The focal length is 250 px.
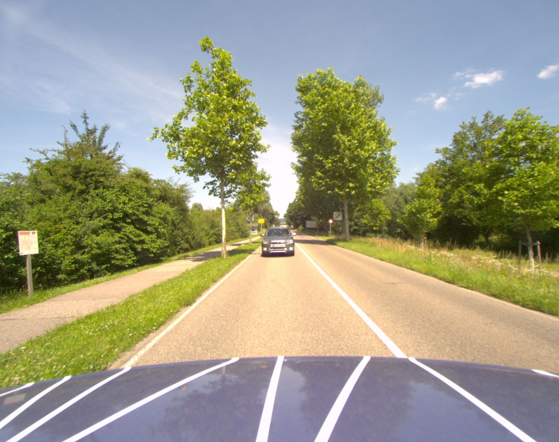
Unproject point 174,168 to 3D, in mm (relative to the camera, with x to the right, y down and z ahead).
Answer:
(-5230, -2591, 12791)

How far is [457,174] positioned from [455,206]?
390 centimetres

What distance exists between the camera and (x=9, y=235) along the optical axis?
7.43 meters

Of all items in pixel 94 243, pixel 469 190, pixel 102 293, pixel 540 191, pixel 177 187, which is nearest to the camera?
pixel 102 293

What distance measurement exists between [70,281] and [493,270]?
557 inches

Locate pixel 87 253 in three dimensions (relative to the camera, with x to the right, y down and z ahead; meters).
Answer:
(-7.31, 1.25, 9.72)

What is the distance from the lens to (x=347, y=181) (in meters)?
21.2

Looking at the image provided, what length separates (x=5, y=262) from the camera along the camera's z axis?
6486 millimetres

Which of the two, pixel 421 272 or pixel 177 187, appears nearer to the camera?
pixel 421 272

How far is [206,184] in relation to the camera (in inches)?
519

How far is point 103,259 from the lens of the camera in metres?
10.2

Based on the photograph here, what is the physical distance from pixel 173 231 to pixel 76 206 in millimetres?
7658

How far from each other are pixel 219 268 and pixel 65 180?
768 cm

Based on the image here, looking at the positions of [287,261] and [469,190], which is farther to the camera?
[469,190]

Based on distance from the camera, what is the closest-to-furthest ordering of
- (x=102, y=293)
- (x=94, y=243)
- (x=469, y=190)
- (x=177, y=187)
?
(x=102, y=293) → (x=94, y=243) → (x=177, y=187) → (x=469, y=190)

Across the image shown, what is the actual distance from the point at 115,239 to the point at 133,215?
1.39 m

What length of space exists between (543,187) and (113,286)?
1695cm

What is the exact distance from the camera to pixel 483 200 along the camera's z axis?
39.0ft

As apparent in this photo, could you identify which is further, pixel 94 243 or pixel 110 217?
pixel 110 217

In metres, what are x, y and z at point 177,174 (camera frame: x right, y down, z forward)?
(-5.27, -2.36, 13.27)

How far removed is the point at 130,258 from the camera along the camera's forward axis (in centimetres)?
1151

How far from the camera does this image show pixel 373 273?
9.02 metres

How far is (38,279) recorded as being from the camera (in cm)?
809
